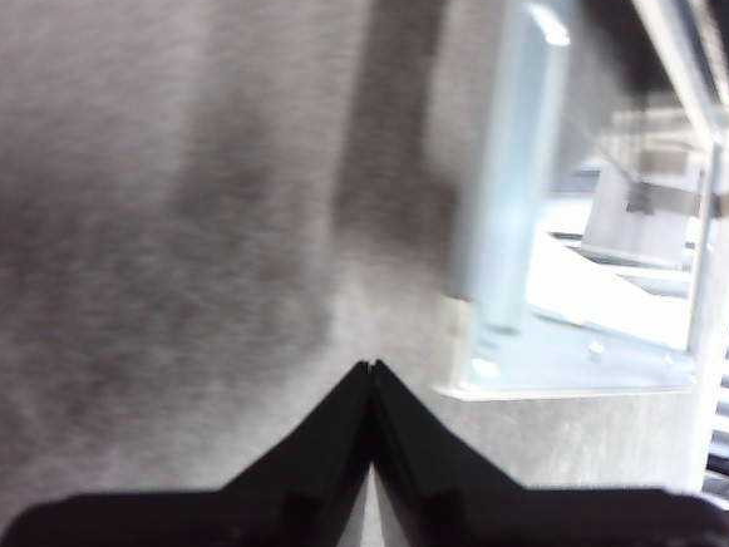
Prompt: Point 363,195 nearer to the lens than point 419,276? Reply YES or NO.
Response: YES

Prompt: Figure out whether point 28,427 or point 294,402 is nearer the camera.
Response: point 28,427

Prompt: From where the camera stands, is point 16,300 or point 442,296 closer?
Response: point 16,300

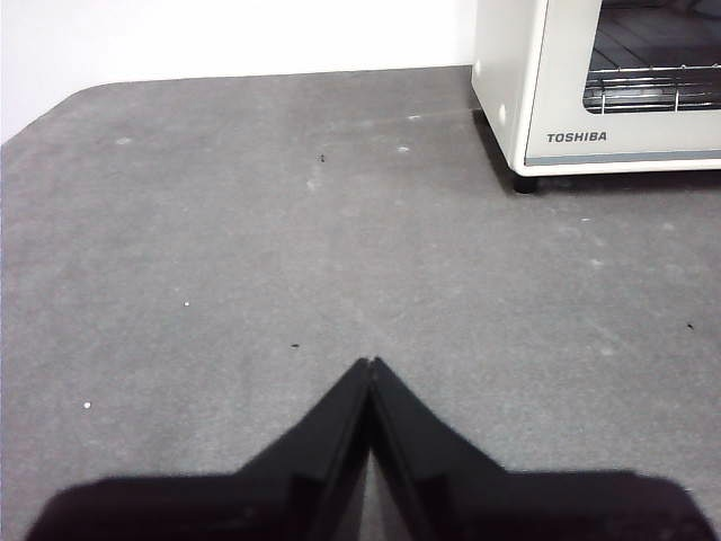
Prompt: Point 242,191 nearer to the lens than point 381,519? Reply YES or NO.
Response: NO

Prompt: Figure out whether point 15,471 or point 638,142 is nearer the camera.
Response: point 15,471

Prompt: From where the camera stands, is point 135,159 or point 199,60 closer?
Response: point 135,159

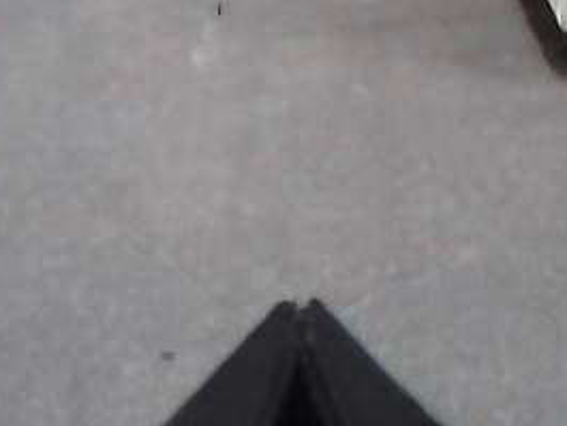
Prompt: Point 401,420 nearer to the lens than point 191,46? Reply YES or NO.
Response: YES

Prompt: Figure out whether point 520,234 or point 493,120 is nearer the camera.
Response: point 520,234

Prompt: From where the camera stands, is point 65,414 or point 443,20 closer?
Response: point 65,414

